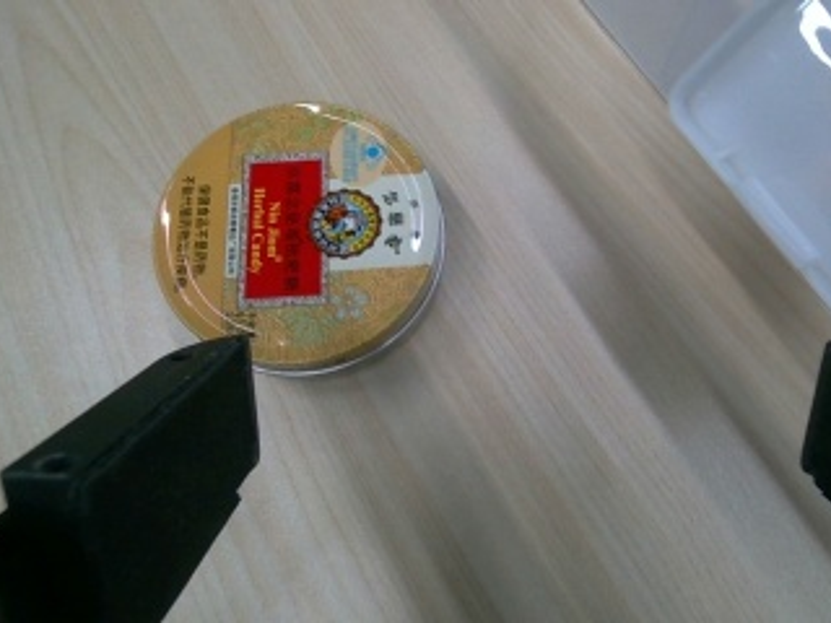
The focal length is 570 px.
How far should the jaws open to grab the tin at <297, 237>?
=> 0.070 metres
